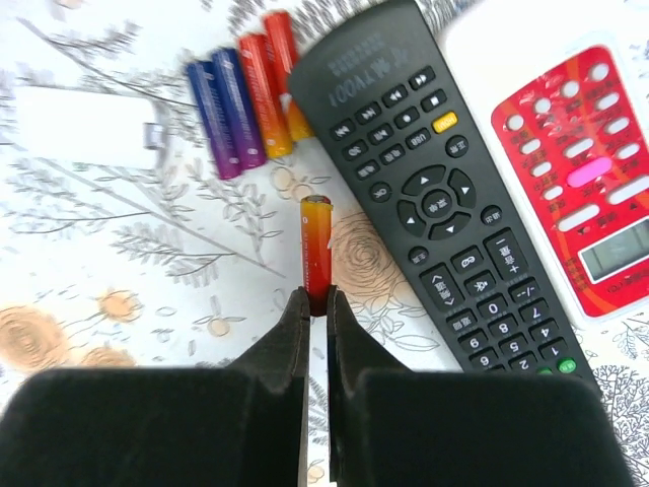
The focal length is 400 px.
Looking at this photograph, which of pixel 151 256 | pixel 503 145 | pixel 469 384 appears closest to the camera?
pixel 469 384

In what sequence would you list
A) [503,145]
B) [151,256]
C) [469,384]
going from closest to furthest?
1. [469,384]
2. [503,145]
3. [151,256]

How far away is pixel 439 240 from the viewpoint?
0.145 metres

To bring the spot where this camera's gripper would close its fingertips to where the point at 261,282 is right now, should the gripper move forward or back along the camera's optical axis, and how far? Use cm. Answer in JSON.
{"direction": "forward", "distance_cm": 2.8}

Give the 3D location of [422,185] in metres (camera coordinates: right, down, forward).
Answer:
(0.033, -0.021, 0.136)

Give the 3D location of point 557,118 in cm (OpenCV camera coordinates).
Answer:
(7.8, -4.3, 13.2)

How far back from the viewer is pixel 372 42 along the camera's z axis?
0.397 feet

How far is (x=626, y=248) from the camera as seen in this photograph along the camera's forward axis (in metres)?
0.147

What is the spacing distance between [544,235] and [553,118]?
42 mm

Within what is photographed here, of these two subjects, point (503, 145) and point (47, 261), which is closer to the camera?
point (503, 145)

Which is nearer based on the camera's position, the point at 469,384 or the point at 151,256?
the point at 469,384

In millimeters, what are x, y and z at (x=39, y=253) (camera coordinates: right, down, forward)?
(-129, 2, 178)

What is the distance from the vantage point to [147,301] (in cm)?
18.4

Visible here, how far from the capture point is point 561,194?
141 mm

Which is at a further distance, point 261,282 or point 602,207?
point 261,282

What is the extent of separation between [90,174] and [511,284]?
0.175 m

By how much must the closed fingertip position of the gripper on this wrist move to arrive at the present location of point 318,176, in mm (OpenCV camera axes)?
(-1, -48, 11)

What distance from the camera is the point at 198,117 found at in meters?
0.155

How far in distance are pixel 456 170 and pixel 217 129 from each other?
8.7 cm

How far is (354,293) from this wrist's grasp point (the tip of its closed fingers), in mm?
31

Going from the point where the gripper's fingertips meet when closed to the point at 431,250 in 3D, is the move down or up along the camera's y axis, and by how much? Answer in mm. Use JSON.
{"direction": "up", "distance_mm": 18}

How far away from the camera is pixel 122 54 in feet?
0.487

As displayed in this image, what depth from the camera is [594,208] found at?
0.463 ft

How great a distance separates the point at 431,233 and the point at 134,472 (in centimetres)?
12.7

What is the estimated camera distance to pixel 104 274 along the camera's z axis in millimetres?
180

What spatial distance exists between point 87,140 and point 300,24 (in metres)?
0.094

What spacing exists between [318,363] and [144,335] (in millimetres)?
85
